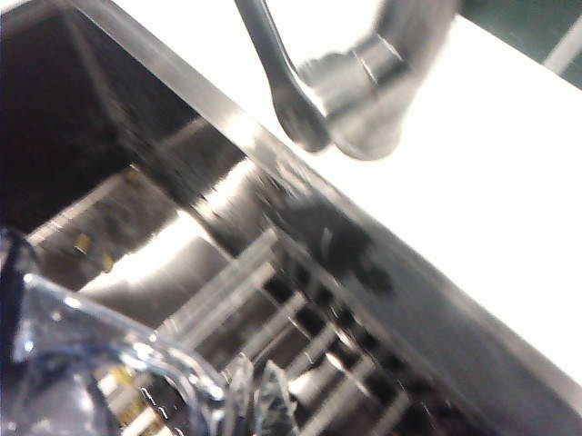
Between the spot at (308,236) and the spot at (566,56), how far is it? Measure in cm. 17.8 cm
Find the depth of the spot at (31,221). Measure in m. 0.425 m
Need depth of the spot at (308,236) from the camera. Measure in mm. 239 mm
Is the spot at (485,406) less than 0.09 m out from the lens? no
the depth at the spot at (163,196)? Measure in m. 0.466 m
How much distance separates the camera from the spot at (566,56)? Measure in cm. 23.4 cm
